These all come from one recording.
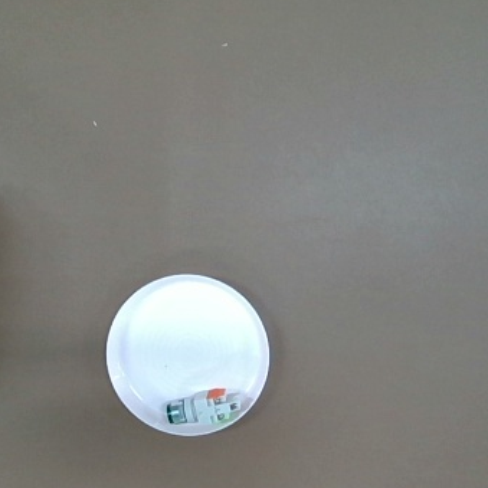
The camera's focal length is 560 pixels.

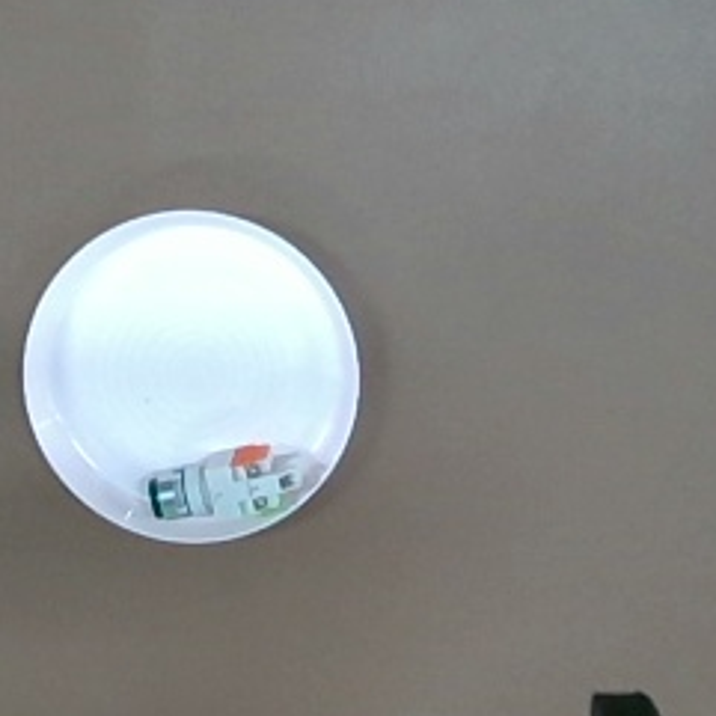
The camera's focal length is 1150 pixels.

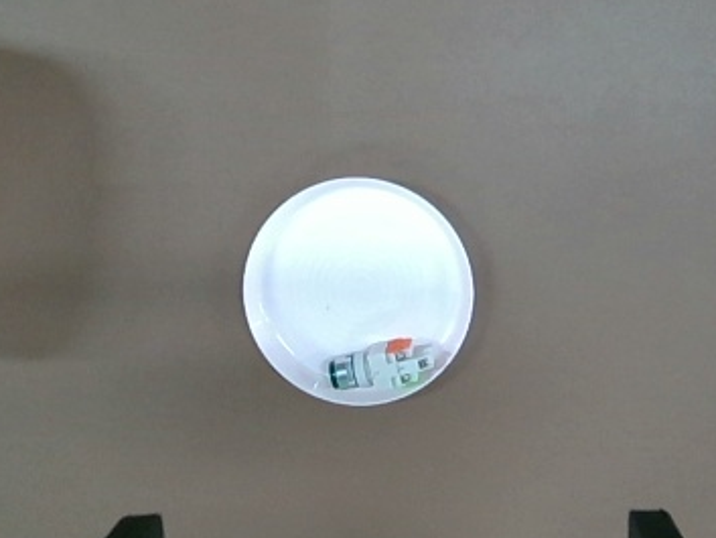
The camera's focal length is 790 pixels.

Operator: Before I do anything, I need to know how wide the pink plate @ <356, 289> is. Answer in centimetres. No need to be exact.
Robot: Approximately 19 cm.
